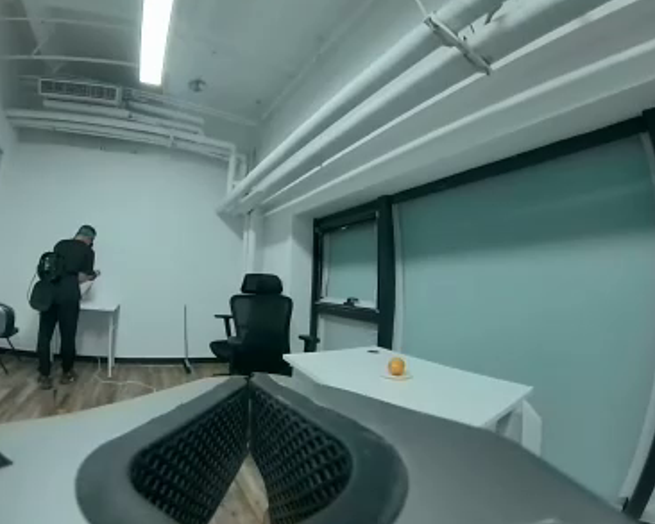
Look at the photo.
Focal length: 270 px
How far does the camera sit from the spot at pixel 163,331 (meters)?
Maybe 2.8m.

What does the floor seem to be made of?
wood or wood-look planks

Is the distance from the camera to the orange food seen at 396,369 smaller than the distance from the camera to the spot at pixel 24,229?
Yep.

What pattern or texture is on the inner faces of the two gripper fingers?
a dark grid-like mesh

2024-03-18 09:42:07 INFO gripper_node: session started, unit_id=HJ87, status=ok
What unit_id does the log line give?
The unit_id in the log line is HJ87.

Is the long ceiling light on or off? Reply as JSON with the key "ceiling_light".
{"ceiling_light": "on"}

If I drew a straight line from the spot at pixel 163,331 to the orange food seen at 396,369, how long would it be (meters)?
Straight line: 2.8m.

